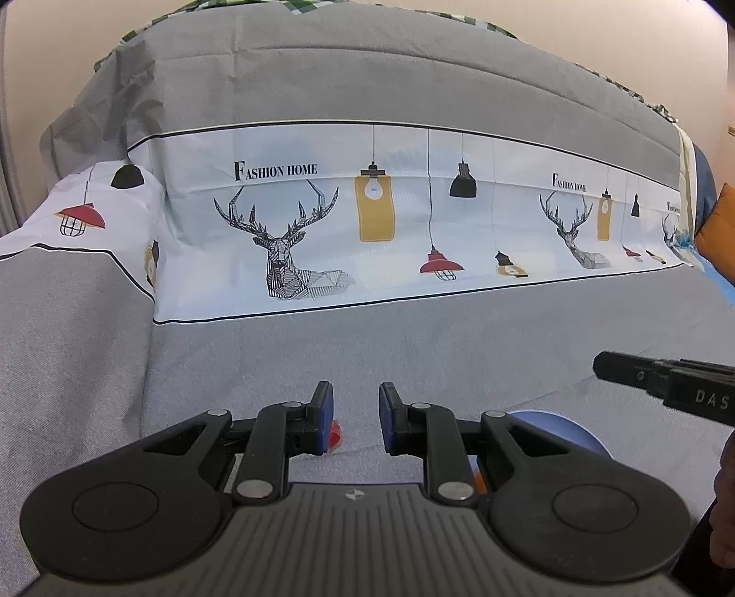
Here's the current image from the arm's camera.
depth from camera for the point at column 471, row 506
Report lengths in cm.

around 6 centimetres

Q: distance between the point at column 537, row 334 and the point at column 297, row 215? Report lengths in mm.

around 406 millimetres

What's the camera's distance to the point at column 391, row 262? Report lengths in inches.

around 21 inches

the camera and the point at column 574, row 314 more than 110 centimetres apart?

no

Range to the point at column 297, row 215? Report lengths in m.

around 0.52 metres

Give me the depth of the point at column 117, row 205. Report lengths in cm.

around 35 centimetres

